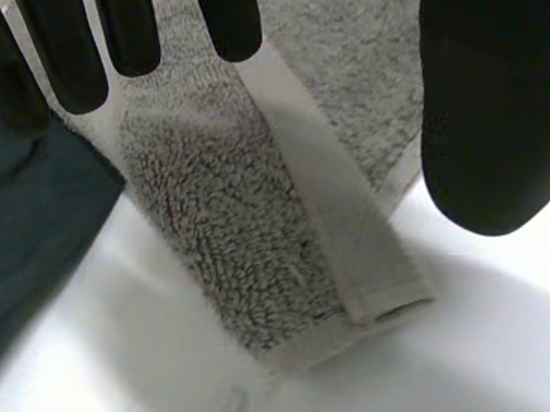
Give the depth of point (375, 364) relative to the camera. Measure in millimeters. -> The range from the camera to point (375, 364) is 140mm.
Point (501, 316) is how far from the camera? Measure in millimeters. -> From the viewpoint of this photo, point (501, 316) is 138mm away.
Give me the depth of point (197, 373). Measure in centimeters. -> Measured from the camera, point (197, 373) is 15.9cm away.
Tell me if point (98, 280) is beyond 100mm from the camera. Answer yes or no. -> Yes
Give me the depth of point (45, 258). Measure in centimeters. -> The z-distance from the camera to point (45, 258) is 21.9cm.
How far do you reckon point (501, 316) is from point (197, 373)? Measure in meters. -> The Euclidean distance from point (501, 316) to point (197, 373) measures 0.077m.
